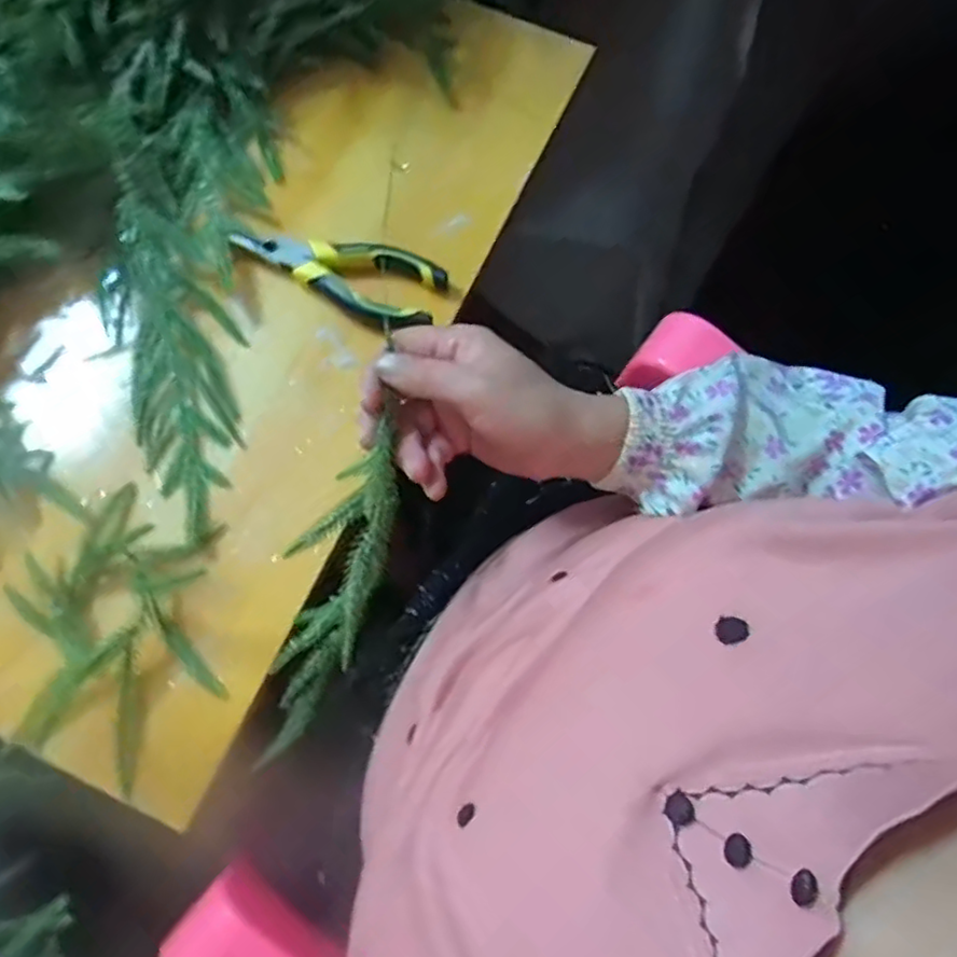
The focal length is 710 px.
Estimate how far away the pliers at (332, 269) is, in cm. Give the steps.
Edges: (231, 233), (432, 319)
True span across the line of sight: about 14.4 cm
Apparent span = sqrt((432 - 231)^2 + (319 - 233)^2) = 219 px
Depth = focal length * true span / apparent span = 710 * 14.4 / 219 = 46.7 cm
